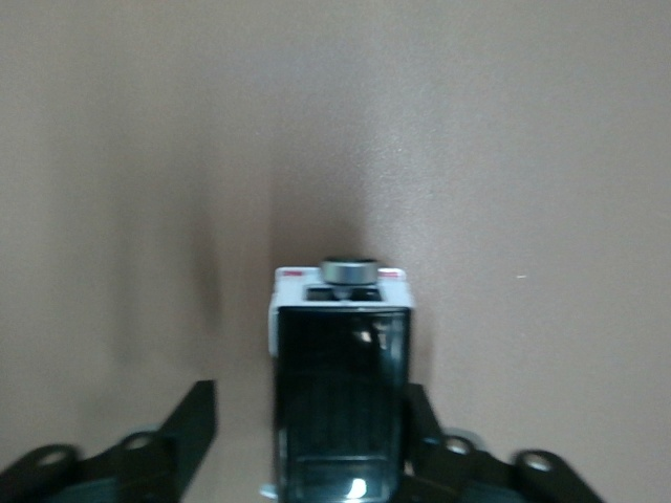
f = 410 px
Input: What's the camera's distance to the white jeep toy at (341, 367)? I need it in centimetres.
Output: Estimated at 13.1 cm.
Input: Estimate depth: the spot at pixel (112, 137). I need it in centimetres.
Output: Somewhere near 16.2 cm.
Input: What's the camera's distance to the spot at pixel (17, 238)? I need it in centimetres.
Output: Its depth is about 16.4 cm.
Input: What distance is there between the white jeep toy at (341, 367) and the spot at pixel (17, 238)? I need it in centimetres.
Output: My estimate is 14.3 cm.
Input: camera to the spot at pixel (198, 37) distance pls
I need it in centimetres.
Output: It's 15.9 cm away.
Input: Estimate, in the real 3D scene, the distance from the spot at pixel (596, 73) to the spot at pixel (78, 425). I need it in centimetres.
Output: They're about 26.7 cm apart.
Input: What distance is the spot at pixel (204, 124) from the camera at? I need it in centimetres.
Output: I'd estimate 16.3 cm.
